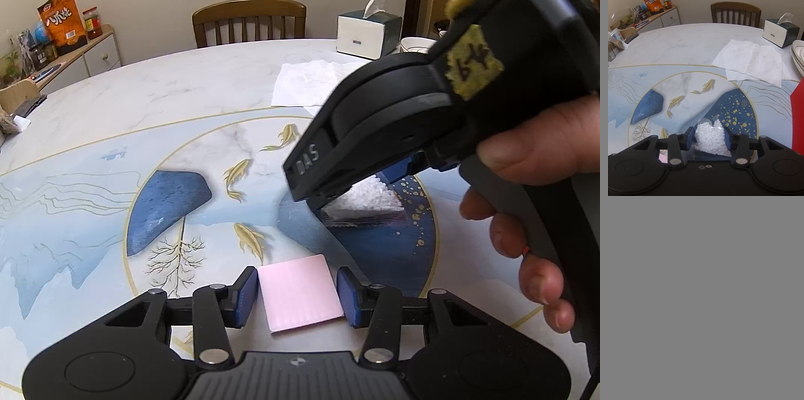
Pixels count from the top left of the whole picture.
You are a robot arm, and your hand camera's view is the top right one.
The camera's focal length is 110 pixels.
> Which lies at the greater depth: the tissue box at (x=779, y=32) or the spot at pixel (x=796, y=148)? Reply in plain English.
My answer is the tissue box at (x=779, y=32).
> please estimate depth for the spot at pixel (x=777, y=29)
(Unit: metres) Reply in plain English.
Close to 0.245 m.
> Between the spot at pixel (x=686, y=20) and the spot at pixel (x=653, y=128), which is nearer the lens? Reply in plain English.
The spot at pixel (x=653, y=128), by the look of it.
> The spot at pixel (x=665, y=13) is how far from the camera, in metres? Reply in plain English.
Roughly 0.725 m.
> Which of the spot at pixel (x=687, y=122) and the spot at pixel (x=675, y=83) is the camera farther from? Reply in plain English.
The spot at pixel (x=675, y=83) is deeper.
> Please compute the straight-line distance between the tissue box at (x=779, y=32) and the spot at pixel (x=665, y=13). (Unit: metres) Reply in plain English.
Roughly 0.928 m.
> Estimate how far the spot at pixel (x=653, y=128) lies from the spot at pixel (x=675, y=83) in the physical scene. (Unit: metres) Reply in plain English.
Around 0.105 m.
